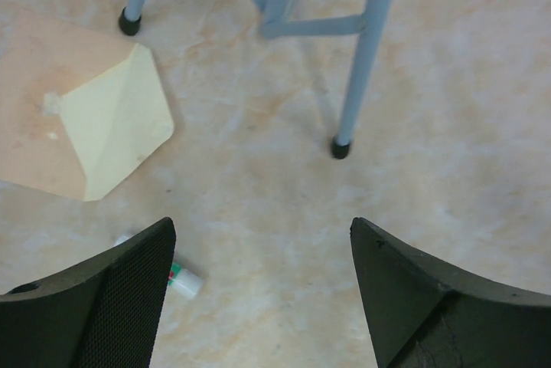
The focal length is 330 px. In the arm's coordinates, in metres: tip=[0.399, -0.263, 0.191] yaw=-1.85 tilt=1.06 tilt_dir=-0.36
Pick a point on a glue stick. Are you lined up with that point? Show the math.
Glue stick: at (184, 281)
Spot straight below the gripper: (237, 237)
Offset right in the picture ≈ -0.046 m
Offset up in the picture ≈ -0.038 m
Picture right, in the arm's axes = (cos(yaw), sin(yaw)) = (cos(-1.85), sin(-1.85)) = (-0.276, -0.961)
Picture up, in the arm's axes = (-sin(yaw), cos(yaw)) = (0.961, -0.276)
Move = offset right · picture right + offset up · picture up = -0.046 · (-0.276, -0.961) + (-0.038) · (0.961, -0.276) = (-0.024, 0.055) m
Goal = tip + move = (0.399, -0.263) + (-0.024, 0.055) = (0.375, -0.208) m
Length of the move = √((-0.024)² + 0.055²) = 0.060 m
Lined up (within 0.02 m)? 0.060 ≥ 0.02, so no
